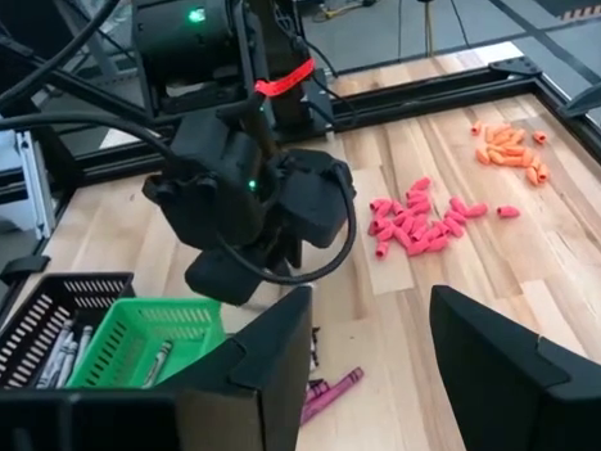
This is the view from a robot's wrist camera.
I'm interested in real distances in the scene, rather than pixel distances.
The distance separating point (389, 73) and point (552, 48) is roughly 223.0 cm.
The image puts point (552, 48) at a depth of 234.2 cm.
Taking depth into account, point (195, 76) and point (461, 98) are 46.2 cm apart.
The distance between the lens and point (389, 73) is 73.2 cm.
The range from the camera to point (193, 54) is 26.4 cm.
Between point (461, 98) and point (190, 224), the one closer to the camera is point (190, 224).
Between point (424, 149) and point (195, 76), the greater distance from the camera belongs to point (424, 149).
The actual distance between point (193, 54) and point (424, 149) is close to 37.8 cm.
